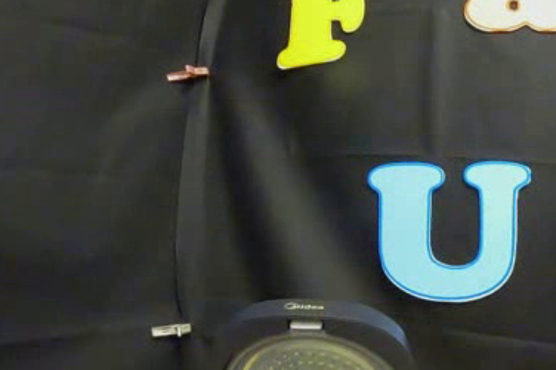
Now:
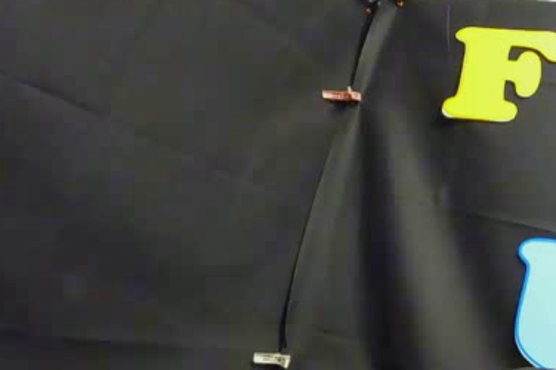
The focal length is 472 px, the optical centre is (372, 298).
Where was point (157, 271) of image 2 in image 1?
[37, 274]
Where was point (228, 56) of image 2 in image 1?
[57, 74]
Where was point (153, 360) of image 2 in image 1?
[54, 351]
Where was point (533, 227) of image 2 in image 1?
[379, 154]
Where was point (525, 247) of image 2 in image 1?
[374, 176]
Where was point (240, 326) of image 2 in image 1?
[132, 306]
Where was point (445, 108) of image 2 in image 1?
[280, 61]
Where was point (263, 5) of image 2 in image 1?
[83, 17]
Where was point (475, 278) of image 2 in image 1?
[336, 217]
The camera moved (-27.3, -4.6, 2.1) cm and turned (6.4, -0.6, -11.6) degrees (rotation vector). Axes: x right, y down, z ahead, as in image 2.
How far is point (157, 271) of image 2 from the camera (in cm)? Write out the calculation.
Same point in image 1: (37, 274)
Lens distortion: too large to triangulate
Depth by eye ~ 77.7 cm
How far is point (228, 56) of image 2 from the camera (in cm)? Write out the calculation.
Same point in image 1: (57, 74)
Lens distortion: too large to triangulate
Depth by eye ~ 79.7 cm
